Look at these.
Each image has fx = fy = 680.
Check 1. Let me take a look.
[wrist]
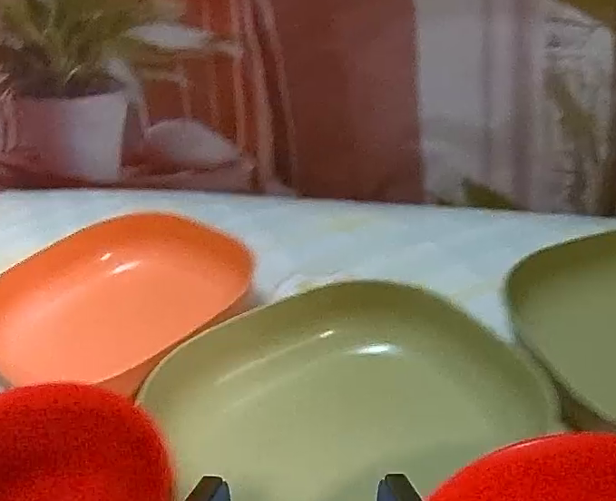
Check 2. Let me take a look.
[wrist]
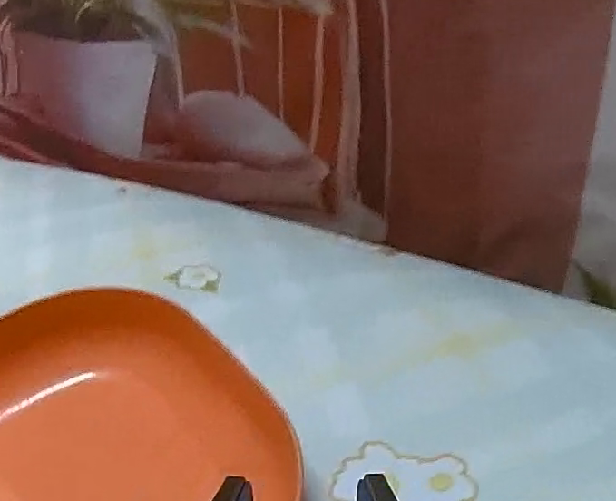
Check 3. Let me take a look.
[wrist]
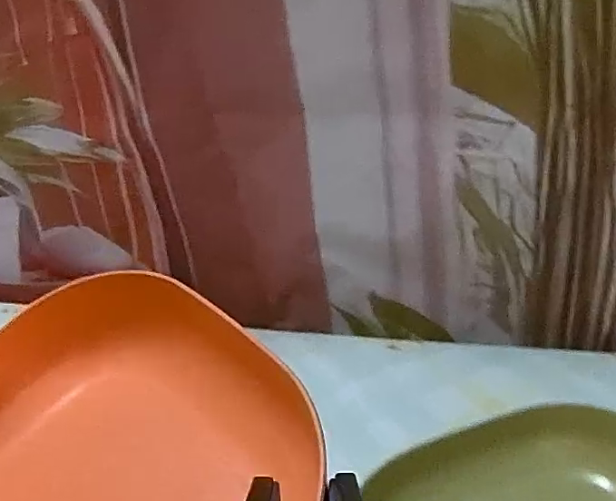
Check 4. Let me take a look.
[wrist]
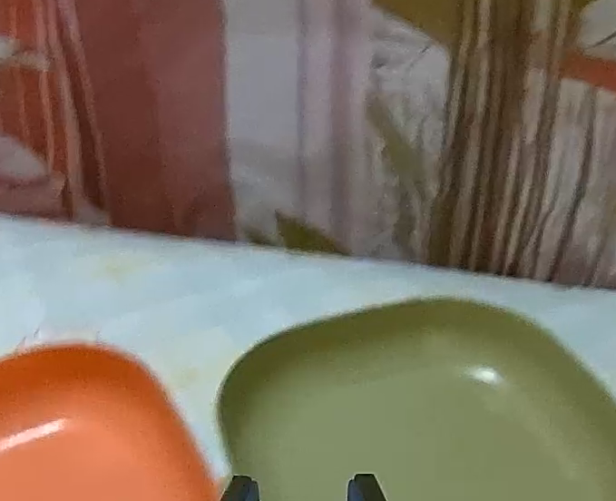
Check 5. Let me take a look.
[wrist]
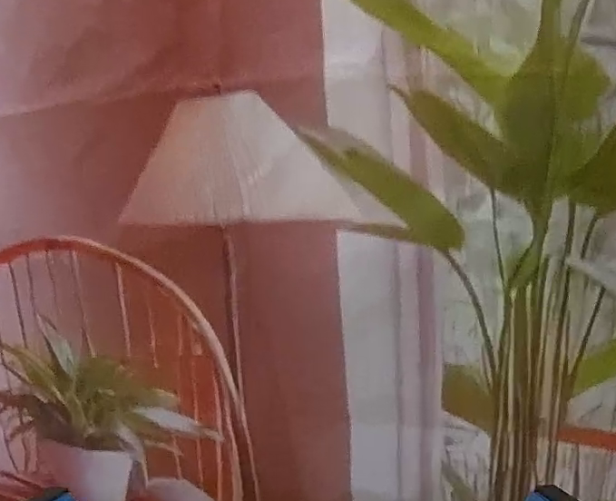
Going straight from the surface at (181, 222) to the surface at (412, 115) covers 0.245 m.
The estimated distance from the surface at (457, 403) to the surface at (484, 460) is 0.066 m.
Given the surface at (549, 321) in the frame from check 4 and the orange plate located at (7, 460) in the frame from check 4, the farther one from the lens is the surface at (549, 321) in the frame from check 4.
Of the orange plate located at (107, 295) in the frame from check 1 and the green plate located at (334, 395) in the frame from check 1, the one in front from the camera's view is the green plate.
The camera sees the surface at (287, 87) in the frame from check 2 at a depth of 0.380 m.
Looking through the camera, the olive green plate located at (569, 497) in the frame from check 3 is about 0.261 m away.
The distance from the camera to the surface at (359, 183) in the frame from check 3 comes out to 0.428 m.
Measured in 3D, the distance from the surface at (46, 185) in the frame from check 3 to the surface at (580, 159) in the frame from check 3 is 0.393 m.
